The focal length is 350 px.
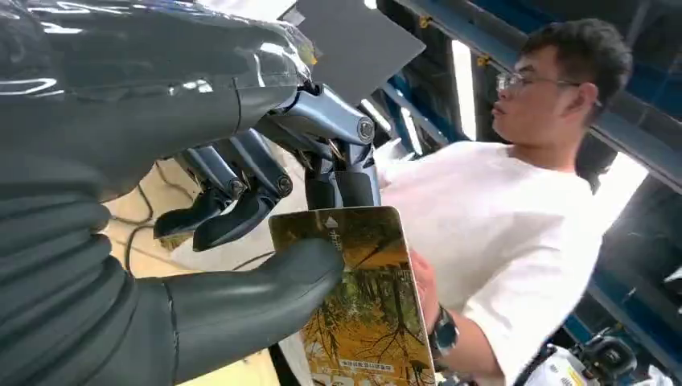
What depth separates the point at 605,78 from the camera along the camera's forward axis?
0.60m

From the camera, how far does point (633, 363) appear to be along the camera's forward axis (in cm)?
139.8

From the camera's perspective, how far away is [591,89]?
60.6 cm

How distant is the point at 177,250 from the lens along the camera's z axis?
0.53 metres

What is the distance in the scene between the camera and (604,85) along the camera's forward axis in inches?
23.84

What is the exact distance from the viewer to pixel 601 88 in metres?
0.61

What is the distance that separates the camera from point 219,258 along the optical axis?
1.888 feet
